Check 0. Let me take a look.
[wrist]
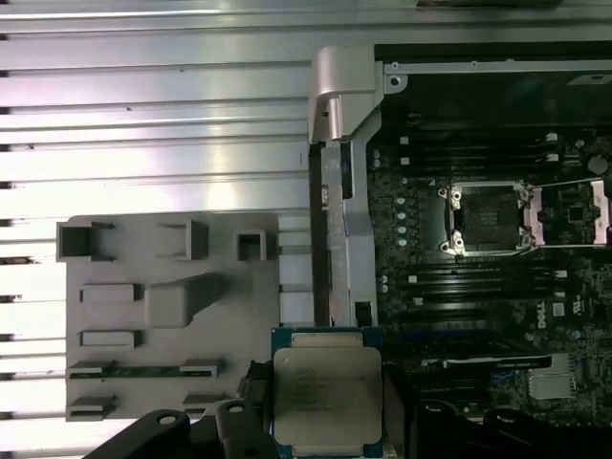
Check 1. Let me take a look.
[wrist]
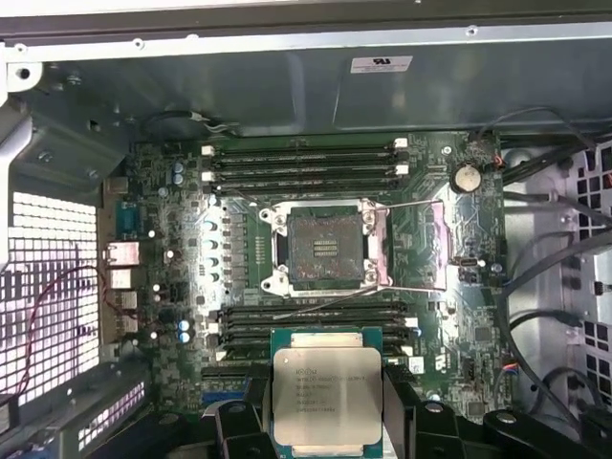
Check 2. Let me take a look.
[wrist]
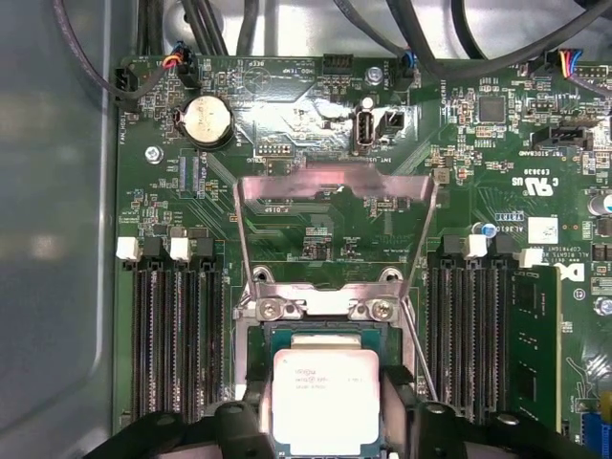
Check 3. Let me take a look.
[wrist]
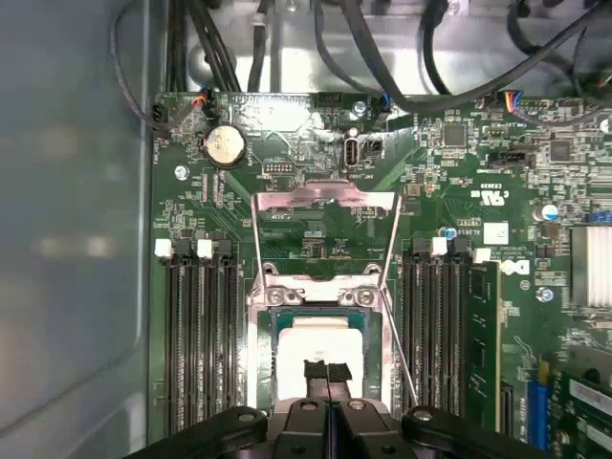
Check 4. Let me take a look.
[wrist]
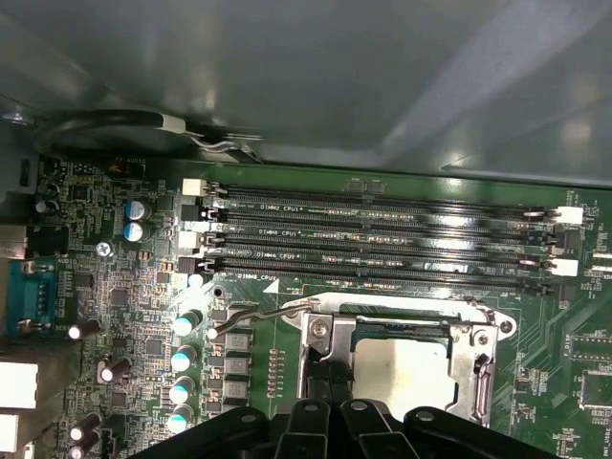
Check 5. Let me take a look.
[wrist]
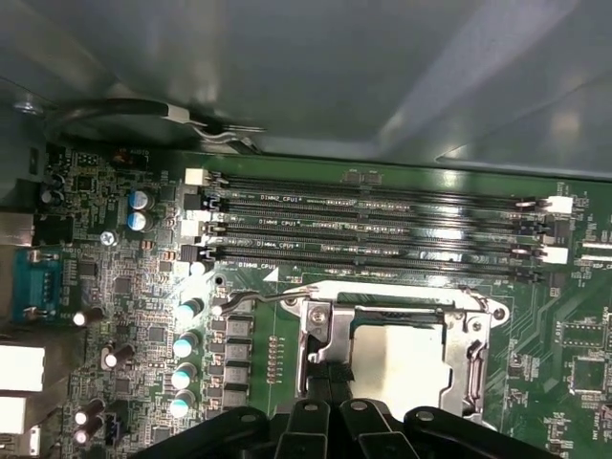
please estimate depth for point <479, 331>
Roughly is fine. 7 inches
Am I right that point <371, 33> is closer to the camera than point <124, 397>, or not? yes
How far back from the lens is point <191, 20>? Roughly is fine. 3 inches
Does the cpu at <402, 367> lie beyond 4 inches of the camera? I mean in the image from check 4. yes
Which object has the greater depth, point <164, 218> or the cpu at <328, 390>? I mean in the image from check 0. point <164, 218>
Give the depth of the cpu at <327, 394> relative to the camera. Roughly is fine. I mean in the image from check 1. 6 inches
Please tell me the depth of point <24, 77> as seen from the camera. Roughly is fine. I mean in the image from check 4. 3 inches
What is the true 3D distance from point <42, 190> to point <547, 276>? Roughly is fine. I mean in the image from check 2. 7 inches
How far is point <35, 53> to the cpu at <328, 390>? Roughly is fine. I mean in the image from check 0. 18 inches
